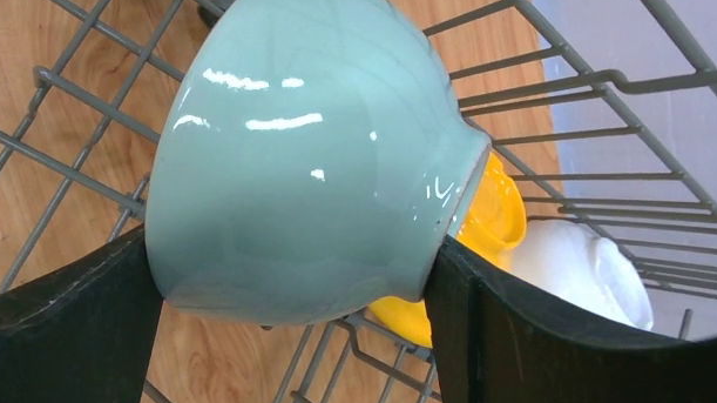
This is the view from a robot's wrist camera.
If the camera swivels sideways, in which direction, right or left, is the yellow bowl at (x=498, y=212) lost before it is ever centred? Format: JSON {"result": "left"}
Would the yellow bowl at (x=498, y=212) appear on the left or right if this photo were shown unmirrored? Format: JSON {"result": "right"}
